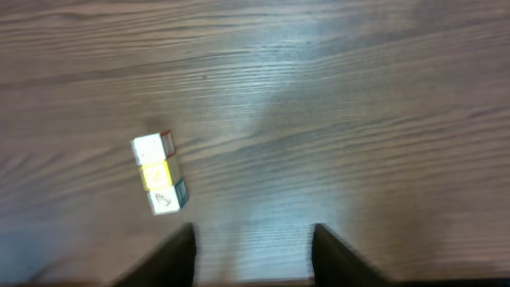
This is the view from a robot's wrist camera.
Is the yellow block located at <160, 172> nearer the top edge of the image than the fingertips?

Yes.

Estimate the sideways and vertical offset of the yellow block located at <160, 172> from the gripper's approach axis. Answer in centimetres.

It's 10.3 centimetres to the left and 7.8 centimetres down.

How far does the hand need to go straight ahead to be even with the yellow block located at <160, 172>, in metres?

It's 0.173 metres.

